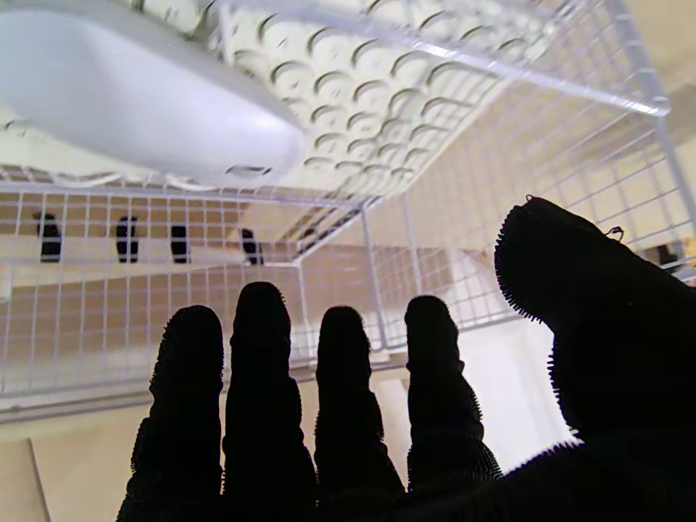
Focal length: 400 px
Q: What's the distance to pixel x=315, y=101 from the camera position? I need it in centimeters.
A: I'd estimate 18.2 centimeters.
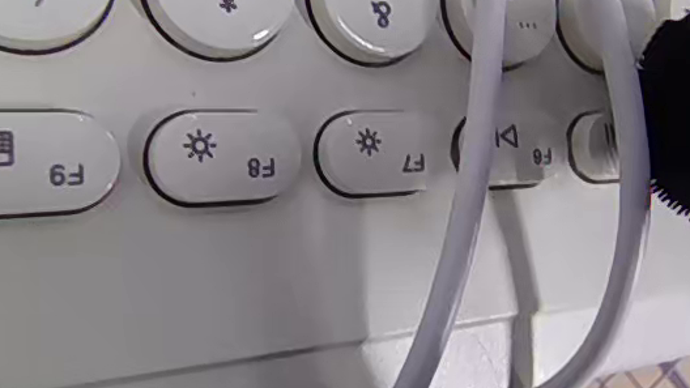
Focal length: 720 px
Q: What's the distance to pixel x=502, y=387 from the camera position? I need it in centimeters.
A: I'd estimate 9.4 centimeters.
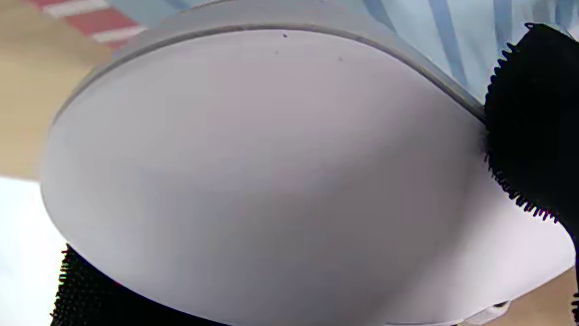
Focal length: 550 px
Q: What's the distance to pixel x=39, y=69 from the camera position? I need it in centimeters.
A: I'd estimate 22.3 centimeters.
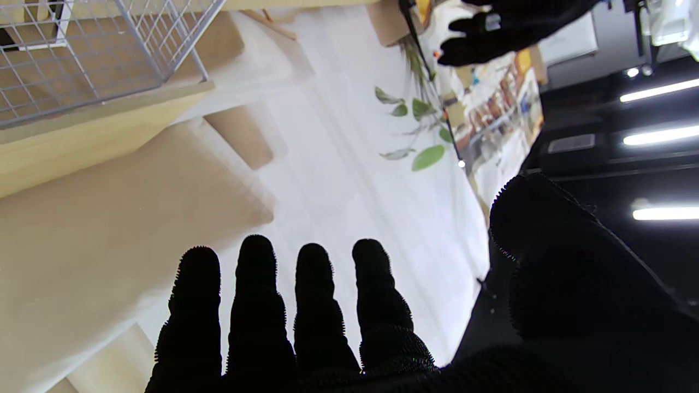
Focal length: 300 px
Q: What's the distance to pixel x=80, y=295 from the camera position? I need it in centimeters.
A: I'd estimate 34.8 centimeters.
